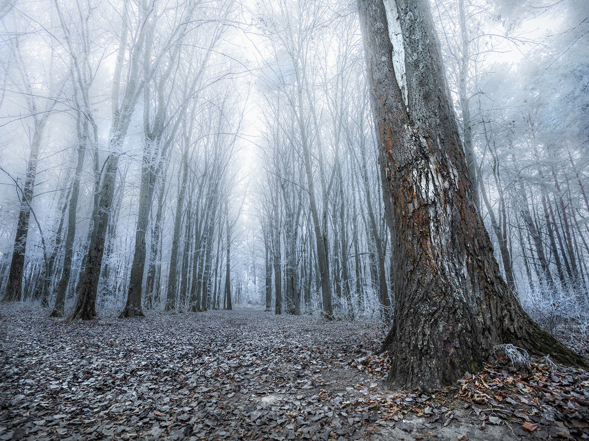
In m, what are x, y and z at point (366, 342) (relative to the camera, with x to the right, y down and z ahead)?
(1.08, 1.81, 3.68)

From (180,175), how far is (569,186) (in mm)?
16241

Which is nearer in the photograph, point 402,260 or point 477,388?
point 477,388

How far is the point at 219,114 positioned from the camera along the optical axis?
12315mm

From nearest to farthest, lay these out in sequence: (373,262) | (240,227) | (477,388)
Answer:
(477,388) < (373,262) < (240,227)

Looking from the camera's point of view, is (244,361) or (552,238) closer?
(244,361)

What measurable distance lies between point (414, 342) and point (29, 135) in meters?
14.7

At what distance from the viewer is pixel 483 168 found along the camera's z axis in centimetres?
897

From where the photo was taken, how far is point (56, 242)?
38.2 ft

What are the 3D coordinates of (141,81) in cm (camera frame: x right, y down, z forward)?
(-416, -382, 715)

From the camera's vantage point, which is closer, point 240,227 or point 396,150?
point 396,150

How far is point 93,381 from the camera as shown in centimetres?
260

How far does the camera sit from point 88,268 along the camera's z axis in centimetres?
625

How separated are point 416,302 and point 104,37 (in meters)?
10.3

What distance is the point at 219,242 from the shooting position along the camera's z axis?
17364mm

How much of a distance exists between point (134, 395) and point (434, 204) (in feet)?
10.0

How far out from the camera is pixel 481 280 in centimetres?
187

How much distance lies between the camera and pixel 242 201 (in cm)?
1900

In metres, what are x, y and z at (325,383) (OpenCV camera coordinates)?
(0.29, 1.49, 2.28)

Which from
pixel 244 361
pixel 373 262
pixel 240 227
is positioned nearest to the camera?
pixel 244 361

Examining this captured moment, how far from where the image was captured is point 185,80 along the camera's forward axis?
1001cm

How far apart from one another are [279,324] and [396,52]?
6571mm

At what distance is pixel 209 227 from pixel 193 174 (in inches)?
122
